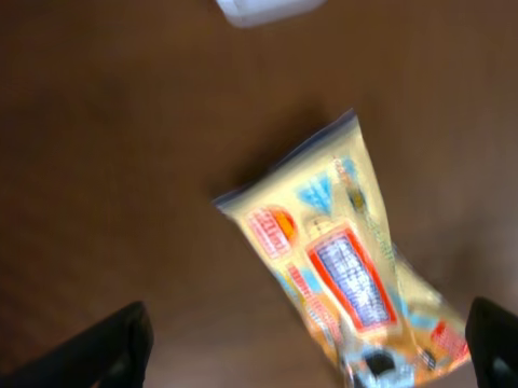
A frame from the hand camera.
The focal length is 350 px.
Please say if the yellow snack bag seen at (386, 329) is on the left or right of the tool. right
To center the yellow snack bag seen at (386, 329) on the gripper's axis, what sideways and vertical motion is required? right by 2 in, then down by 6 in
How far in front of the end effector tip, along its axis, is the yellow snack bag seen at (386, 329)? 5 in
